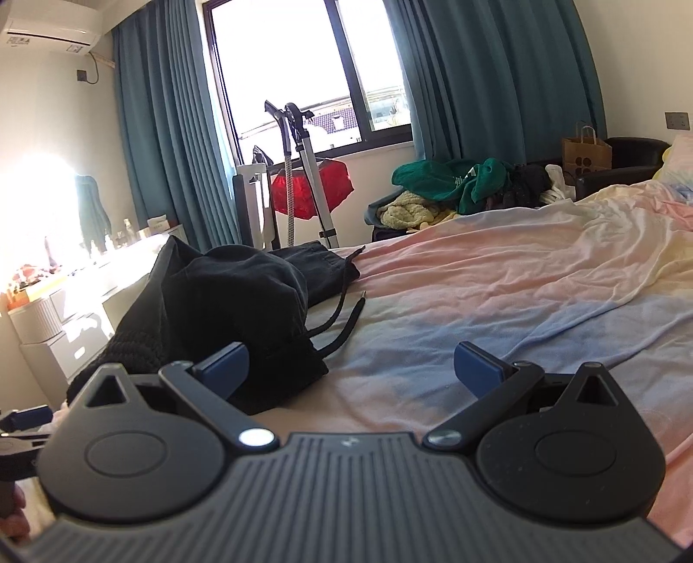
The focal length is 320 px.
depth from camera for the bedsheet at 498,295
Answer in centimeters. approx. 44.2 centimeters
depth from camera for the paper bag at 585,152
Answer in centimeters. approx. 131.3 centimeters
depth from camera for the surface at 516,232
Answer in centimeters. approx. 59.2 centimeters
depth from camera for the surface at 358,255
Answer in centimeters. approx. 68.1 centimeters
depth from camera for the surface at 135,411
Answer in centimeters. approx. 5.5 centimeters
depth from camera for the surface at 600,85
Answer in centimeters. approx. 135.9 centimeters
